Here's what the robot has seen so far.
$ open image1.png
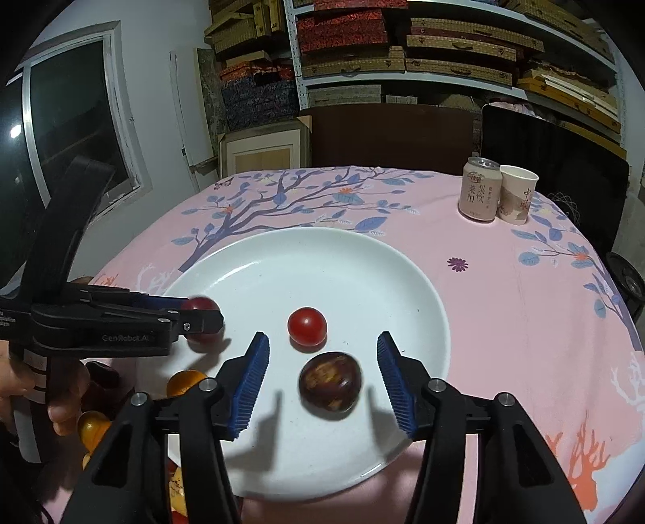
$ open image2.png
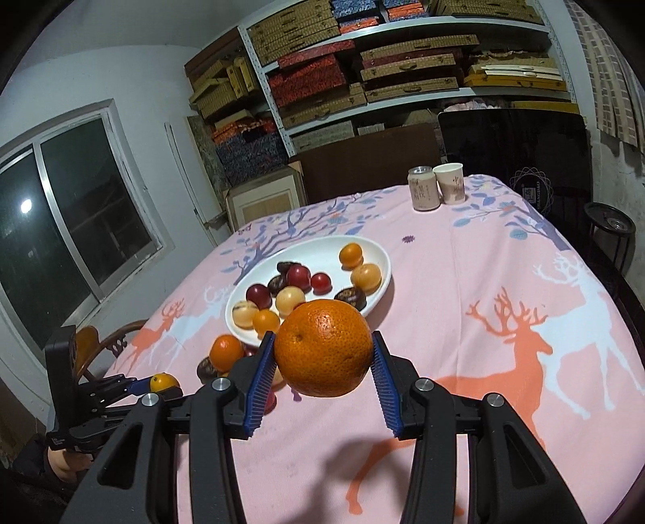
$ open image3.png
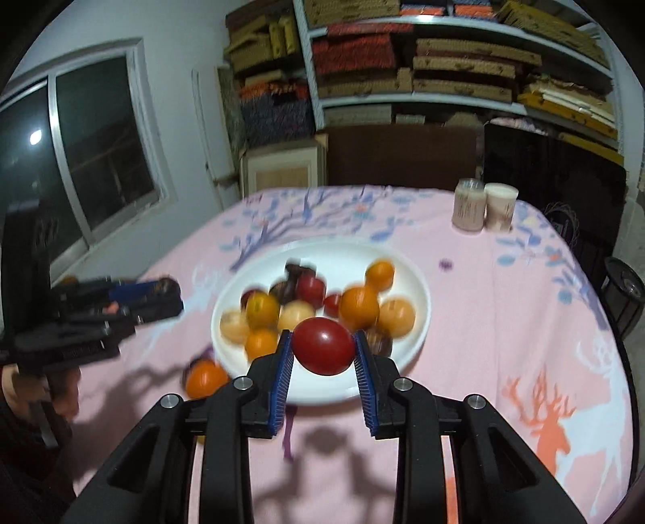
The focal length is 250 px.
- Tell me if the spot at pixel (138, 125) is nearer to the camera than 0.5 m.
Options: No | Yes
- No
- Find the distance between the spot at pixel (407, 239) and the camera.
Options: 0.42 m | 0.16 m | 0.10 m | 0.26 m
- 0.42 m
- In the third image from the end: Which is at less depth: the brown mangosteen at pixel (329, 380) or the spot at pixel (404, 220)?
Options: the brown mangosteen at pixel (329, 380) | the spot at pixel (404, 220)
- the brown mangosteen at pixel (329, 380)
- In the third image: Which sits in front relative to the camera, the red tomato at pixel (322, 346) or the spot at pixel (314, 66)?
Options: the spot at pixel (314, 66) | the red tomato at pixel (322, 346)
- the red tomato at pixel (322, 346)
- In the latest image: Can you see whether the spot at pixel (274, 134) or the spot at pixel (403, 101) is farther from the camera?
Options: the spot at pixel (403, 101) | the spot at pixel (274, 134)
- the spot at pixel (274, 134)
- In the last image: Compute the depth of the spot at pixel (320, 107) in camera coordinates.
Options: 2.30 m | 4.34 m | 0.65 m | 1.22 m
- 1.22 m
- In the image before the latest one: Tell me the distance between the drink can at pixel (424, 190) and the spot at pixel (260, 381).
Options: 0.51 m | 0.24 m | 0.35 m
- 0.51 m
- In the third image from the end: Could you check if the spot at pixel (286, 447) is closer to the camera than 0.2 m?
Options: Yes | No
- Yes
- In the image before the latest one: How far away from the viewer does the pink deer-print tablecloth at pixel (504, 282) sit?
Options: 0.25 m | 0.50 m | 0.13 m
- 0.25 m
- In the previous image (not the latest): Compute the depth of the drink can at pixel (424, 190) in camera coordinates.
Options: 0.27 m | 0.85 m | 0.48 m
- 0.48 m
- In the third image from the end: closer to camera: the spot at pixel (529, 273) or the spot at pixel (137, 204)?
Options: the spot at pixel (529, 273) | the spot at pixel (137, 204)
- the spot at pixel (529, 273)
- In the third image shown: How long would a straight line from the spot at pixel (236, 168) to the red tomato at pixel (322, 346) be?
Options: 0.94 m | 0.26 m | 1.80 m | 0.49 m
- 1.80 m
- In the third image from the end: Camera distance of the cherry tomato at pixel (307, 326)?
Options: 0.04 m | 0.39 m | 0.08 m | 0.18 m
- 0.18 m
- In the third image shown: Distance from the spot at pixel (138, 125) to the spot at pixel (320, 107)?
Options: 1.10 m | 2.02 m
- 1.10 m
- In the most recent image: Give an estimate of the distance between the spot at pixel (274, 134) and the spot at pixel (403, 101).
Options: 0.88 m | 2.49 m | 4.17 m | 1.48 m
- 0.88 m
